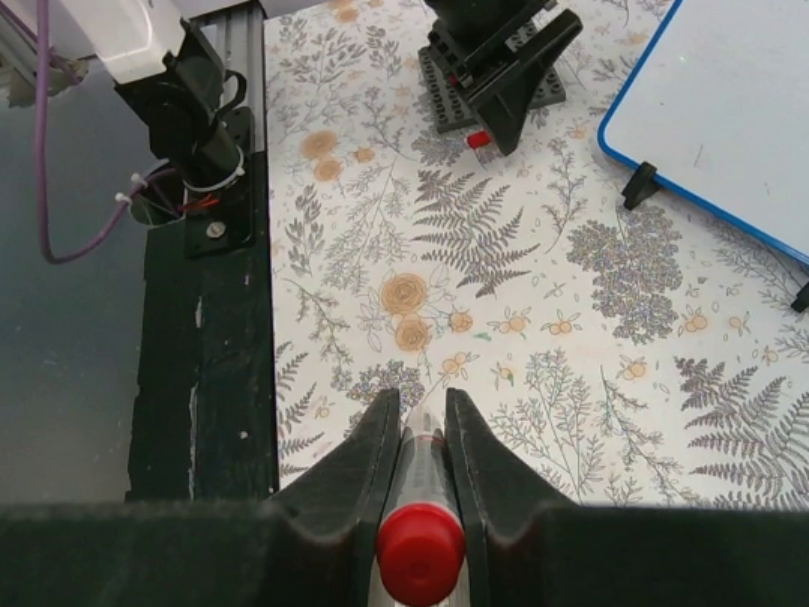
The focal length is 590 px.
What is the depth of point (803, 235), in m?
0.41
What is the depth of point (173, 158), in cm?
53.1
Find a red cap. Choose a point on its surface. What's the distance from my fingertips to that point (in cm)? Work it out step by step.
Where the fingertips would meet: at (425, 402), depth ≈ 14.9 cm
Red cap: at (419, 538), depth ≈ 6.9 cm
Ahead = object depth - fingertip depth = 6.9 - 14.9 = -8.0 cm
Right of the fingertips ≈ 0.0 cm
Down from the fingertips ≈ 0.6 cm
Distance = sqrt(ahead^2 + right^2 + down^2) = sqrt((-8.0)^2 + 0.0^2 + 0.6^2) = 8.0 cm
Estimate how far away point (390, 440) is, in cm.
11.1
